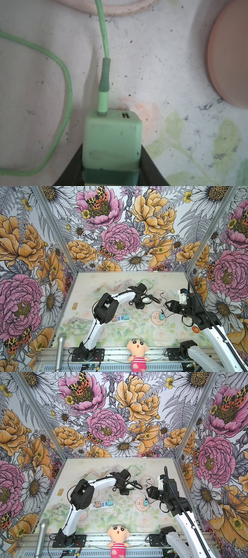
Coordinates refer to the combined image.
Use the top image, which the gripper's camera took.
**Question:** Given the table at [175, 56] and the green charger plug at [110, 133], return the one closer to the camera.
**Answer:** the green charger plug

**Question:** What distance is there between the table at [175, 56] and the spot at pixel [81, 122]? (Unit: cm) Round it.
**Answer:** around 10 centimeters

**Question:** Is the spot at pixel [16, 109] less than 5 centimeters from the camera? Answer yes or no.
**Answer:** no

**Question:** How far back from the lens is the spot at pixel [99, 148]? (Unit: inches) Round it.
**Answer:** around 3 inches

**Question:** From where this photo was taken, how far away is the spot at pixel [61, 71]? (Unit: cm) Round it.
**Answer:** around 8 centimeters

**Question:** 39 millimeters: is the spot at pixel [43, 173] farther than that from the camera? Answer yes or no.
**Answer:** yes

